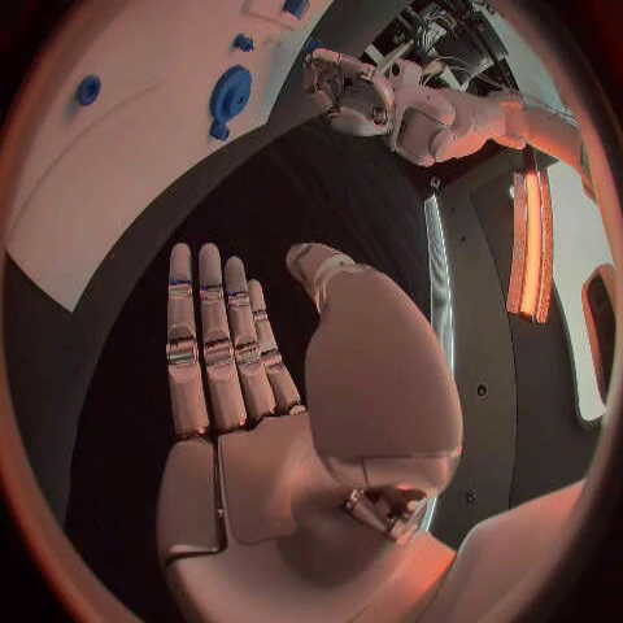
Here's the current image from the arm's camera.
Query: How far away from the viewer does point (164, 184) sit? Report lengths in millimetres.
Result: Roughly 139 millimetres
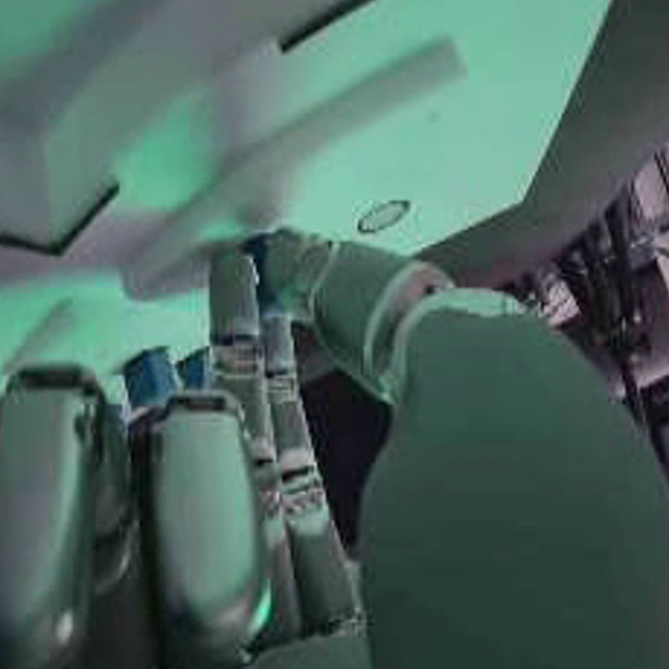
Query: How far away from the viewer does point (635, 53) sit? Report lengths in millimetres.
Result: Roughly 109 millimetres
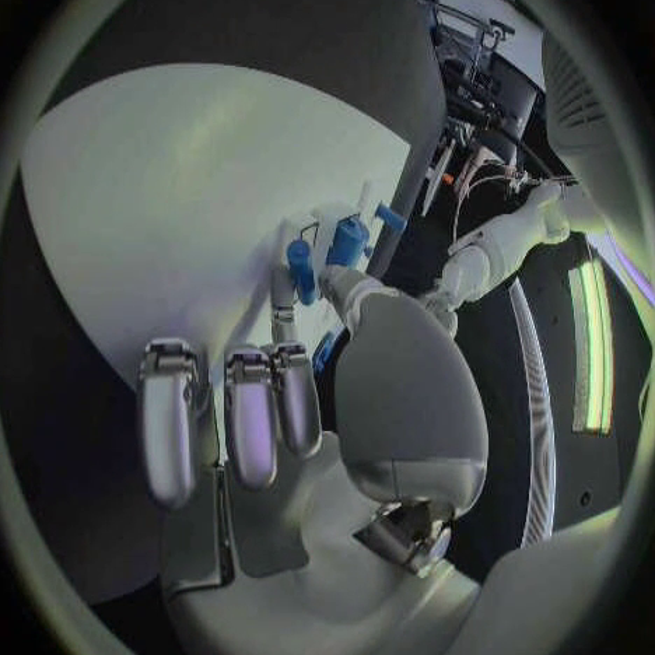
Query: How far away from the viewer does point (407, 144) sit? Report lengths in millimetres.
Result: Roughly 230 millimetres
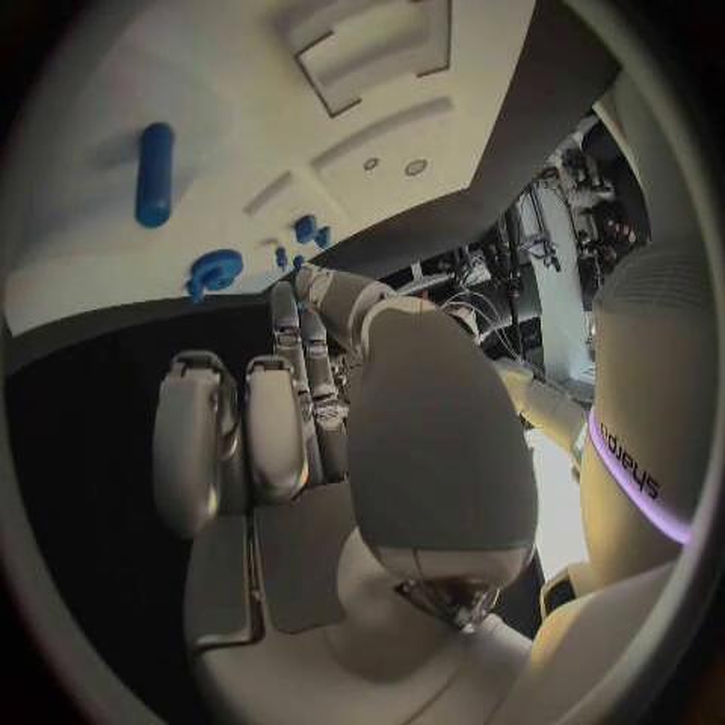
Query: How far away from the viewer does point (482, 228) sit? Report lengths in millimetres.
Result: Roughly 454 millimetres
